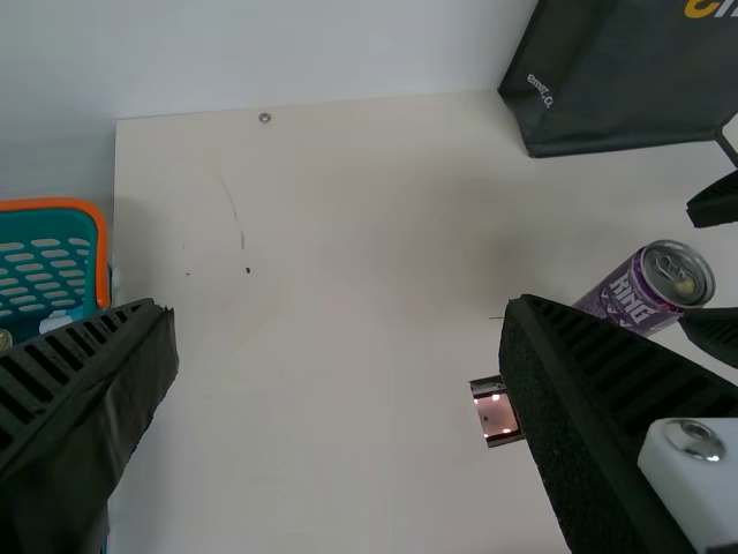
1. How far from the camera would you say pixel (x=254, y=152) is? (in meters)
Its depth is about 0.512 meters.
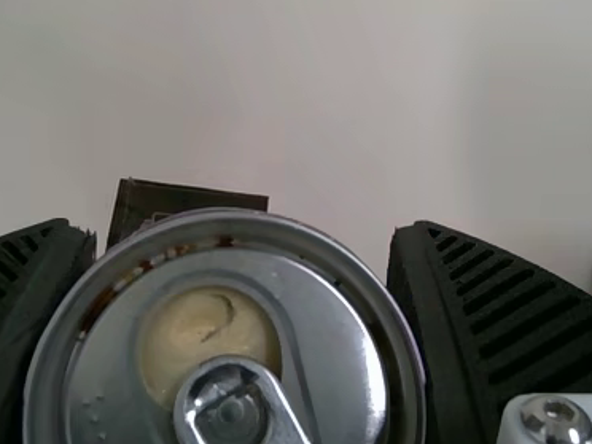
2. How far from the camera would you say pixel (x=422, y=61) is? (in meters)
Its depth is about 0.254 meters.
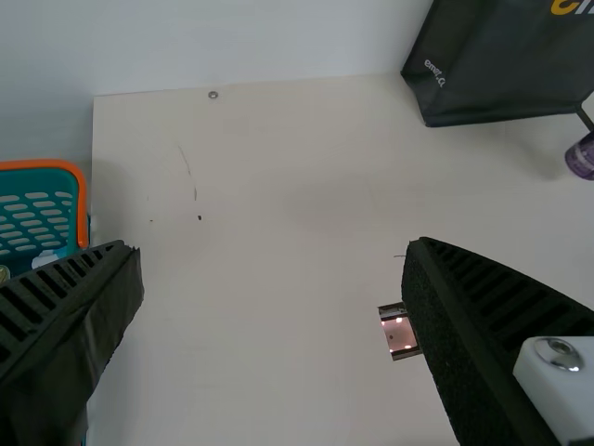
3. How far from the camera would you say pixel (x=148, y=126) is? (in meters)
Its depth is about 0.500 meters.
